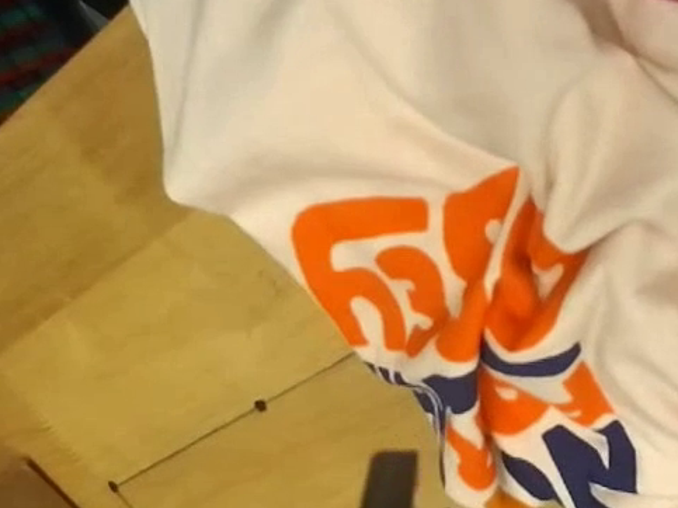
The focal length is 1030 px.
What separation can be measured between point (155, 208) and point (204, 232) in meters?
0.021

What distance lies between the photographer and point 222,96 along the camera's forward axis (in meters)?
0.290

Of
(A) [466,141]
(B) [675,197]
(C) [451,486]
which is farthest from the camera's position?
(C) [451,486]

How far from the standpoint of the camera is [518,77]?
234 millimetres

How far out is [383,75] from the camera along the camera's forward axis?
0.261 meters

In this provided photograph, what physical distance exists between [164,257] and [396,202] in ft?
0.488

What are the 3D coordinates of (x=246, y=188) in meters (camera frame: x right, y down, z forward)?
(-0.026, -0.019, 0.310)

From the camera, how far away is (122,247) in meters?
0.421

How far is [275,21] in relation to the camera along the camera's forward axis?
26.7 cm

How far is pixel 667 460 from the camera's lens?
0.275 meters

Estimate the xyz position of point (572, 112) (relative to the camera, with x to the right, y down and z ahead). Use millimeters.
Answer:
(54, -32, 236)

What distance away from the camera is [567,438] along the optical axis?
0.302 m

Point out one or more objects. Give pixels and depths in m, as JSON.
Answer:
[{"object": "wooden tabletop", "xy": [131, 309], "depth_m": 0.434}]

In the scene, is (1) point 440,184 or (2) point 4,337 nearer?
(1) point 440,184

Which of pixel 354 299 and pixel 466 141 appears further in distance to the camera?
pixel 354 299

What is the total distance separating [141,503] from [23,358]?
0.084 meters

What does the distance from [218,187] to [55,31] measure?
1.111m

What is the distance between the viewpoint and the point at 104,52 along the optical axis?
1.262 feet
